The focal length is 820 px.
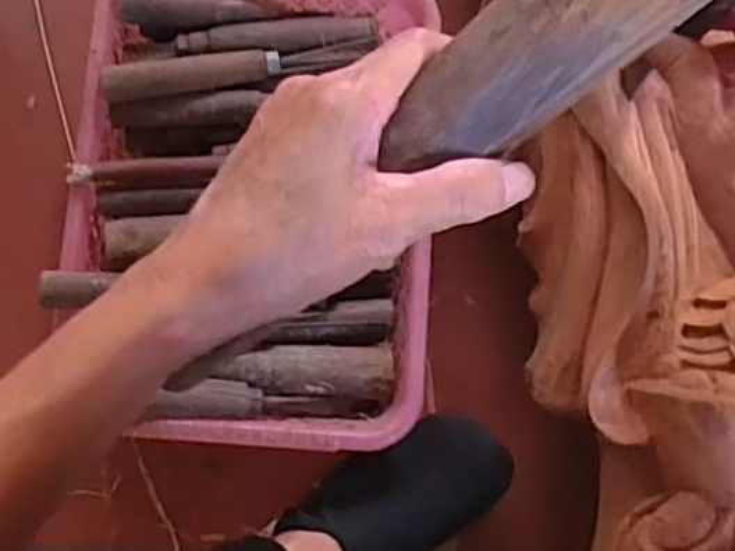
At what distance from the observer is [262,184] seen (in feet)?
0.86

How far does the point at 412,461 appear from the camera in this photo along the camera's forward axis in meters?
0.53

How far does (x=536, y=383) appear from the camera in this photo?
49.4 centimetres

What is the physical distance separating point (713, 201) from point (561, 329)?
0.481ft

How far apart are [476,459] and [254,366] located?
0.16 metres

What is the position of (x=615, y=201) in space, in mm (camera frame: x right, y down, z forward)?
(141, -42, 473)

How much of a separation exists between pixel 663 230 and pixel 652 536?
0.540 ft

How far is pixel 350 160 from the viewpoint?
0.27 metres

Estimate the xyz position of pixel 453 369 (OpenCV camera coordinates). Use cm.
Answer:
(6.2, 6.8, 59.8)

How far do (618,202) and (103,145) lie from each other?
34.1cm

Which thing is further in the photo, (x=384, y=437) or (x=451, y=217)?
(x=384, y=437)

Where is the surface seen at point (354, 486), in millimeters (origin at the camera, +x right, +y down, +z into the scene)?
(-9, 136, 529)

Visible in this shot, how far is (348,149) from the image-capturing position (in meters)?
0.27

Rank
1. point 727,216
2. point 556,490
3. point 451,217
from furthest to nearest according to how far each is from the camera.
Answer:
1. point 556,490
2. point 727,216
3. point 451,217

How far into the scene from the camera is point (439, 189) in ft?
0.91

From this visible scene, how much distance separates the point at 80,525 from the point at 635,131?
44.2 cm

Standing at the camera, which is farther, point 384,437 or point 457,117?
point 384,437

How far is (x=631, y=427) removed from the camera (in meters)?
0.45

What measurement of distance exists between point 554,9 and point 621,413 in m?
0.26

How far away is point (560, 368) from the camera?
1.599ft

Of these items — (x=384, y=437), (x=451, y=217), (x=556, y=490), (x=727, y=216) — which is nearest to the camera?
(x=451, y=217)

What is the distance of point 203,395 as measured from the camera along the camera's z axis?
0.50 m

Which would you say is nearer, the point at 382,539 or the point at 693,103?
the point at 693,103
